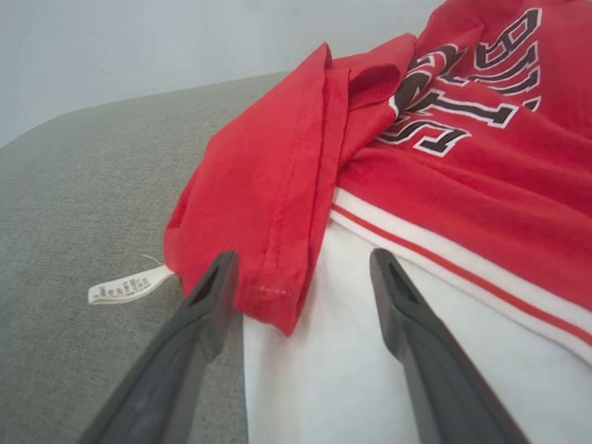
| the spot at (422, 193) or the spot at (67, 57) farther away | spot at (67, 57) |
| spatial distance the spot at (67, 57) to the spot at (205, 35) (cm) | 32 |
| range to the spot at (202, 340) (cm) | 8 |
| spatial distance the spot at (87, 208) to the spot at (227, 24) (cm) | 42 |
| depth to the spot at (205, 35) (cm) | 55 |
| the spot at (61, 154) depth (cm) | 34 |
| nearer item, the spot at (87, 208) vs the spot at (227, 24) | spot at (87, 208) |
| line length the spot at (202, 340) to the spot at (61, 154) (cm) | 35 |
